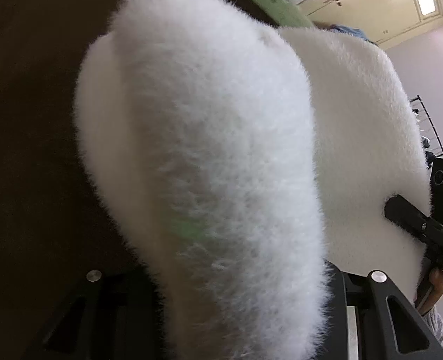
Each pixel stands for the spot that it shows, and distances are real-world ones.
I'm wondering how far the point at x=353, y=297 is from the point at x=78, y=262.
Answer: 16.8 centimetres.
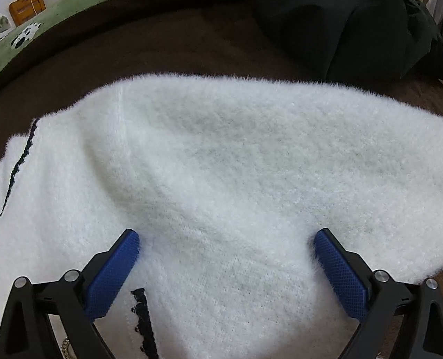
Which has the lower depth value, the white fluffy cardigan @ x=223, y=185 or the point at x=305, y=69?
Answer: The white fluffy cardigan @ x=223, y=185.
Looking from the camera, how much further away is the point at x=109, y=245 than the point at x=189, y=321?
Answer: 2.0 centimetres.
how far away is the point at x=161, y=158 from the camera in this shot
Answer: 11.5 centimetres.
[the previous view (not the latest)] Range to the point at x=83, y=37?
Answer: 17.2 centimetres.
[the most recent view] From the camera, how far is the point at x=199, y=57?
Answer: 22.0 centimetres.
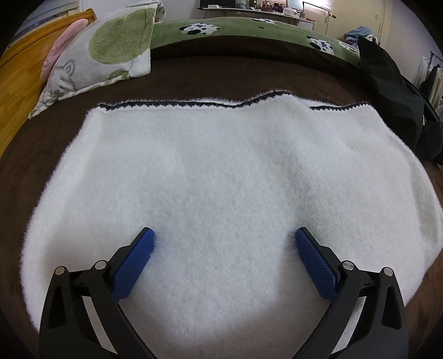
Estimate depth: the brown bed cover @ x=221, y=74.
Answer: 32.2 centimetres.
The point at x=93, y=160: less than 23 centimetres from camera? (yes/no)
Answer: Yes.
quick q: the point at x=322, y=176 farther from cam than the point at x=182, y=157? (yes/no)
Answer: No.
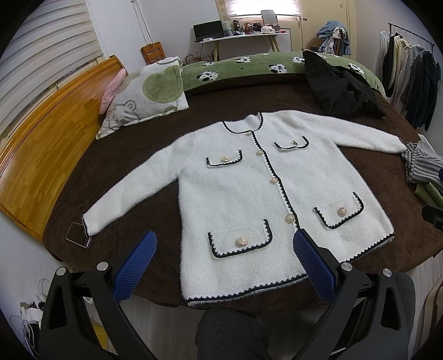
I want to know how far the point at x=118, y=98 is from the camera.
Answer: 80.6 centimetres.
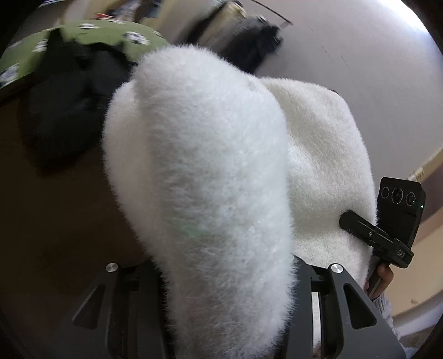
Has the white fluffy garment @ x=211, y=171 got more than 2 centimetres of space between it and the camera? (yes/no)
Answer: Yes.
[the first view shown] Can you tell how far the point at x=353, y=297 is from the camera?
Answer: 6.9 centimetres.
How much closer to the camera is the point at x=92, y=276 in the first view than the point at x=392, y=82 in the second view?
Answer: 8.0 centimetres.
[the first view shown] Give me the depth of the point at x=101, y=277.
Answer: 6.9 centimetres.
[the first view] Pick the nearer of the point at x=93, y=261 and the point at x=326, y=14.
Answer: The point at x=93, y=261.
